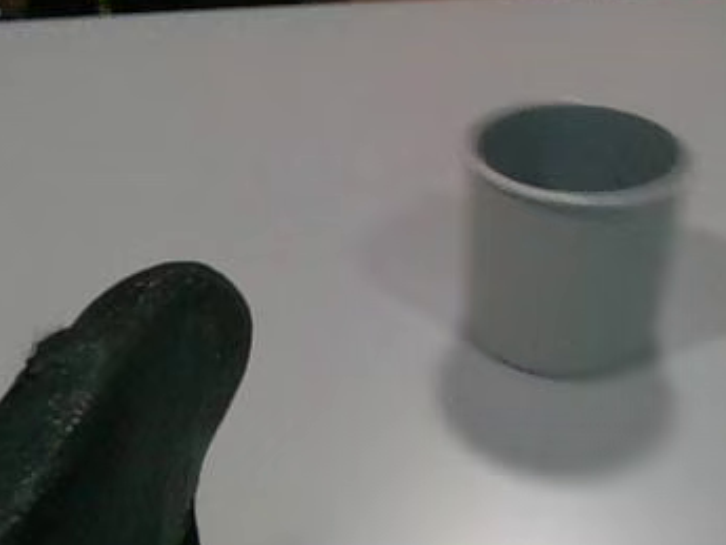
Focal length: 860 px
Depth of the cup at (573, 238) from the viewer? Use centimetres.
Roughly 27.3 cm.
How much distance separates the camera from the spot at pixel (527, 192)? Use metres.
Roughly 0.268 m.
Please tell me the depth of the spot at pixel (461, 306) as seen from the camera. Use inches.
Roughly 13.8 in.
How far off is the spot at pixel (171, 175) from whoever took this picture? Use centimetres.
Roughly 45.8 cm.
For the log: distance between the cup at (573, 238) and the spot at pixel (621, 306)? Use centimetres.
Roughly 4.0 cm.
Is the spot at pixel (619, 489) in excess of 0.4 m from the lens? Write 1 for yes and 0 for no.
0
